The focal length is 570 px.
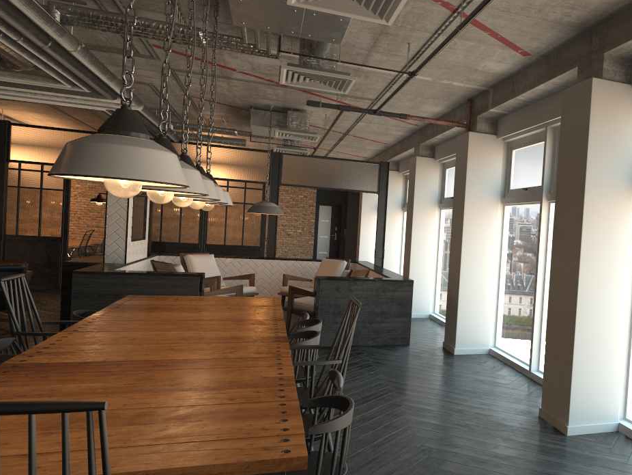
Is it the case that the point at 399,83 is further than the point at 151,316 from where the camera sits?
Yes

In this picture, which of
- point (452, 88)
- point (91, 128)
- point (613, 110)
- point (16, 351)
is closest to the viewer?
point (613, 110)

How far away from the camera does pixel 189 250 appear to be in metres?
12.2

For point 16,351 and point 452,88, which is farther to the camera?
point 452,88

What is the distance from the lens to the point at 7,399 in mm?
2416

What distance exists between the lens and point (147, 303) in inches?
193

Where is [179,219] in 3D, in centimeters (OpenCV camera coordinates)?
(-240, -33, 1217)

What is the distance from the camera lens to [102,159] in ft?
6.22

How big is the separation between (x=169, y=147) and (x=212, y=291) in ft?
16.8

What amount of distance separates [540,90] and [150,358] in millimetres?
3987

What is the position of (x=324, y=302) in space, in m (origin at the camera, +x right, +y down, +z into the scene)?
(0.11, 0.77, 7.12)

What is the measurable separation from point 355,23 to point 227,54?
1.93 metres

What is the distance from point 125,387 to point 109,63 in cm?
573

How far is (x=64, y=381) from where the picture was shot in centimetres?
265

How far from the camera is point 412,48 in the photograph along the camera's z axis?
5204 millimetres

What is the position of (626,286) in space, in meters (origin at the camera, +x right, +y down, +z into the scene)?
(2.29, 0.37, 3.86)

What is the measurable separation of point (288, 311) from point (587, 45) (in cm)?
513

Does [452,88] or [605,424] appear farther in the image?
[452,88]

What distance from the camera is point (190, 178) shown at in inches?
104

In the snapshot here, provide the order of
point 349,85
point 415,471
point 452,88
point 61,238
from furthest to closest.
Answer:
point 61,238
point 452,88
point 349,85
point 415,471

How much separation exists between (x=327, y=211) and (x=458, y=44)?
13795 mm

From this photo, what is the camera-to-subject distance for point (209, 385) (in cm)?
255

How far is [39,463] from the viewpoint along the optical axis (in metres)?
1.80
